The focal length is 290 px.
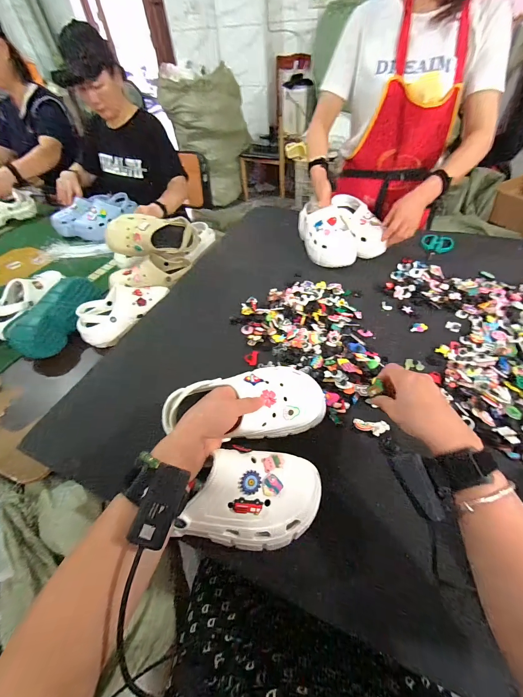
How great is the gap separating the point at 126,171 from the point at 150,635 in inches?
57.06

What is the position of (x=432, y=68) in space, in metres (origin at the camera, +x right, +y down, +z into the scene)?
(0.397, -0.649, 0.664)

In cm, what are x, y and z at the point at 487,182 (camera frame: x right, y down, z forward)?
(148.9, -108.8, 186.7)

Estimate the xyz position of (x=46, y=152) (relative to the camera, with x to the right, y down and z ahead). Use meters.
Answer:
(-0.939, -0.860, 1.305)

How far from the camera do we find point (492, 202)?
6.216 feet

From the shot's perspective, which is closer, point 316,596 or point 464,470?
point 464,470

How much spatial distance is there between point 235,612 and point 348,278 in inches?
28.25

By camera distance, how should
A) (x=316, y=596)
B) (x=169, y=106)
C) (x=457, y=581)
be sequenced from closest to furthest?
(x=457, y=581) < (x=316, y=596) < (x=169, y=106)

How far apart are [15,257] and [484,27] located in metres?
1.48

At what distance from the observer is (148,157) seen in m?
1.32

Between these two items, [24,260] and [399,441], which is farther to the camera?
[24,260]

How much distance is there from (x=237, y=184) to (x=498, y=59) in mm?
2235

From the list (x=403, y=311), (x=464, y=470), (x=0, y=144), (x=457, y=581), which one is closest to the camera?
(x=464, y=470)

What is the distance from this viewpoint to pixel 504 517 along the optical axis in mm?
269

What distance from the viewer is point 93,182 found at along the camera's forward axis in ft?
4.66

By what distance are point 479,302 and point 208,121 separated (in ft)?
7.65

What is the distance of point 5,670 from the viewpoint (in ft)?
0.75

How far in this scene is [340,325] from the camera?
63.1 cm

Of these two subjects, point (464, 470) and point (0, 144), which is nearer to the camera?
point (464, 470)

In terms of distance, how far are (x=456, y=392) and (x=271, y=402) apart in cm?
34.2

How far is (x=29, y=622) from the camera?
0.25 metres

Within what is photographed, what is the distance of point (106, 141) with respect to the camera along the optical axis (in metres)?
1.34

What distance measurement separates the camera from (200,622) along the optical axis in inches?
18.19
